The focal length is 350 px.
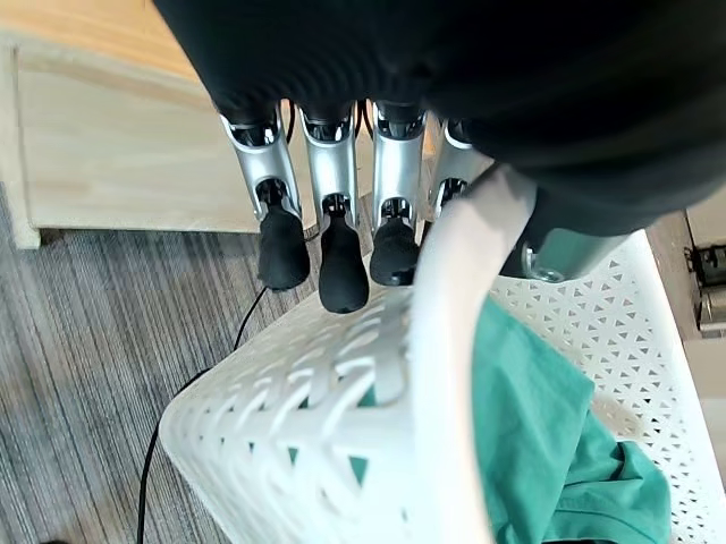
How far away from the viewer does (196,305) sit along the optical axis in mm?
684

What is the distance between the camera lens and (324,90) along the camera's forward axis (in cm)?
6.6

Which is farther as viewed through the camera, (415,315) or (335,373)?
(335,373)

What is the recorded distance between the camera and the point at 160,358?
2.081ft

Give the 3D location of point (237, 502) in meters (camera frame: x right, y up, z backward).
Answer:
(-0.054, -0.085, -0.142)

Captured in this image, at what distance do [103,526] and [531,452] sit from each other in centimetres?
67.5

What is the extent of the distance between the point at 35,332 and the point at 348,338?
2.150 feet

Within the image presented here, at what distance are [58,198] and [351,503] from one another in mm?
601

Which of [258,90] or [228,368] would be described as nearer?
[258,90]

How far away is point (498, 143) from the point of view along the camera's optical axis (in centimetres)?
6.0

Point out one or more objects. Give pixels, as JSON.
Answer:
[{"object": "teal cloth", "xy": [543, 442]}]

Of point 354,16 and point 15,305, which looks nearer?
point 354,16

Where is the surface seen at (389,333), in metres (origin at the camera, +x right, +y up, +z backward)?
(0.005, -0.011, -0.097)

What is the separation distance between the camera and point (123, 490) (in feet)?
1.869

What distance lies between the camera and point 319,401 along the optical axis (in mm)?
100

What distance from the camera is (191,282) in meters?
0.684

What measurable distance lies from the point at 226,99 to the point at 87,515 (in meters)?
0.727

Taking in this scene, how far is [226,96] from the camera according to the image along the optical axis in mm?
71
